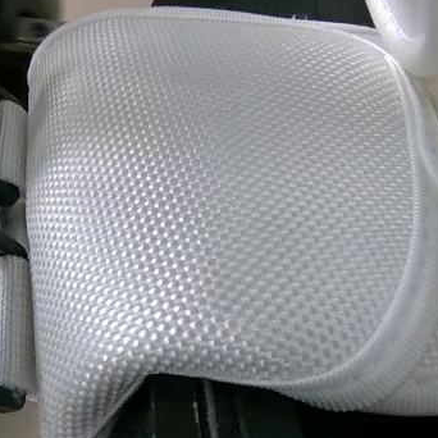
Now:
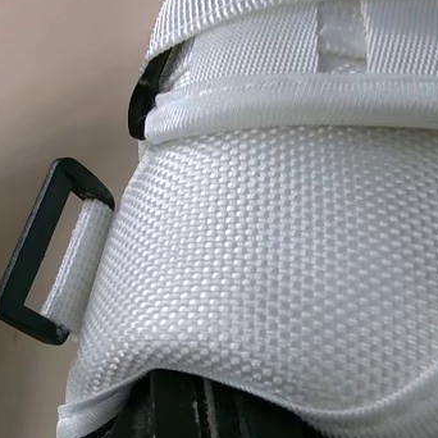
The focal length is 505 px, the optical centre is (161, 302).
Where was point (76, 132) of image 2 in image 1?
hidden
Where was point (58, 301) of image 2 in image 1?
moved
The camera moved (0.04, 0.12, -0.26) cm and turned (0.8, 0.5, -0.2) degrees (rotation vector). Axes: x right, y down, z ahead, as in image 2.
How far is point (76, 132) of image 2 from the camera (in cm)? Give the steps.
Match in image 1: hidden, so can't triangulate
Depth ≈ 19.7 cm
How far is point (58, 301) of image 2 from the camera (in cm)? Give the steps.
Match in image 1: it moved, so can't triangulate
Depth ≈ 7.8 cm
